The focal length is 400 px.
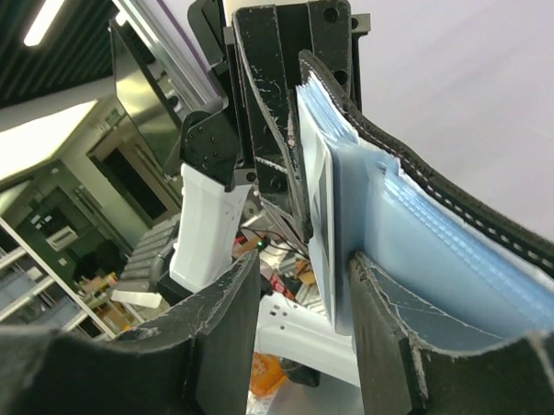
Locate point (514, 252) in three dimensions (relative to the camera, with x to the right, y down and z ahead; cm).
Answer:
(5.2, 1.0, 8.2)

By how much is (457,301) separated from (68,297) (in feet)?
12.202

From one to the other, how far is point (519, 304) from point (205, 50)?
29.3 centimetres

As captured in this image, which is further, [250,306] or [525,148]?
[525,148]

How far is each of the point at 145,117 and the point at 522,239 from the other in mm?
722

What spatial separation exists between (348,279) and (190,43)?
26.16 inches

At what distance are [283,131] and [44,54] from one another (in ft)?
13.146

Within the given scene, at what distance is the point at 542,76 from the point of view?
49.0 centimetres

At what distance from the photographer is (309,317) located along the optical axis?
0.462 meters

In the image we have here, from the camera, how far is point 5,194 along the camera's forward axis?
484.2cm

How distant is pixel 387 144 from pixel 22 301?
11.775 feet

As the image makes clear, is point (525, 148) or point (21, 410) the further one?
point (525, 148)

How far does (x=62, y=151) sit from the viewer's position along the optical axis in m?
5.076

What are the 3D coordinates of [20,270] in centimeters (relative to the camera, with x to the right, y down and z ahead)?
(-195.3, 48.4, 317.4)

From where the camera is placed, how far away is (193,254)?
44.4cm

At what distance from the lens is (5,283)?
3.073 m

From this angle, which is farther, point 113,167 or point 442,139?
point 113,167

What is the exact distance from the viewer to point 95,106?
16.552ft

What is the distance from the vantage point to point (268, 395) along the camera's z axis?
2.645 feet

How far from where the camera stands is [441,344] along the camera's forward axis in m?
0.061

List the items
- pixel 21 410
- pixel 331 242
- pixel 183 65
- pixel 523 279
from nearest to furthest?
pixel 21 410 → pixel 523 279 → pixel 331 242 → pixel 183 65

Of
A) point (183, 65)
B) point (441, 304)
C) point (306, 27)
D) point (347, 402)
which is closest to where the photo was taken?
point (441, 304)

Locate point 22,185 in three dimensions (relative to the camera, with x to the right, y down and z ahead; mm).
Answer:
(-3034, -256, 4981)
